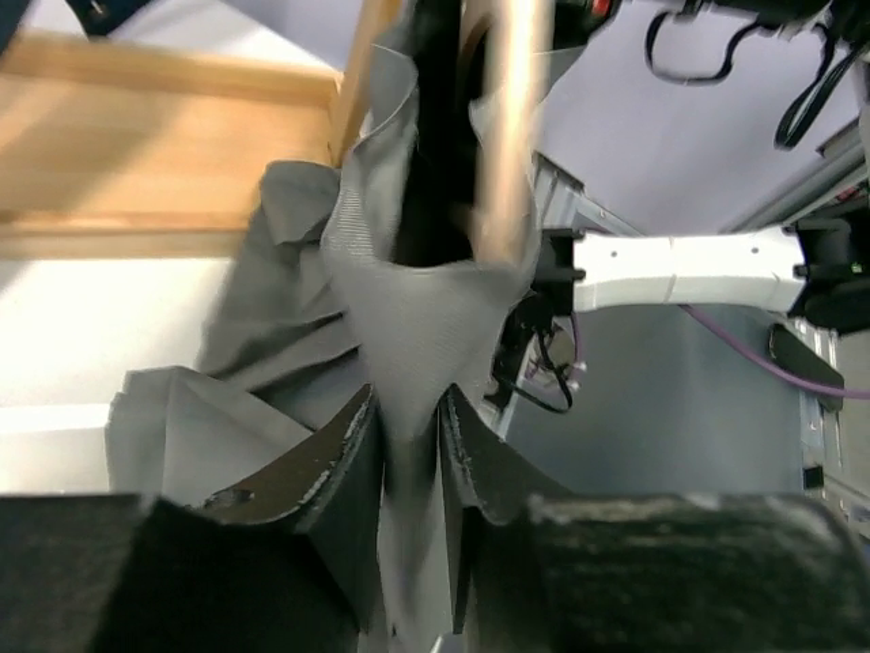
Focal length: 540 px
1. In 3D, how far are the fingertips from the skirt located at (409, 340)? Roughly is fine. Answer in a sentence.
Distance from the claw tips to the skirt located at (409, 340) is estimated at 0.03 m.
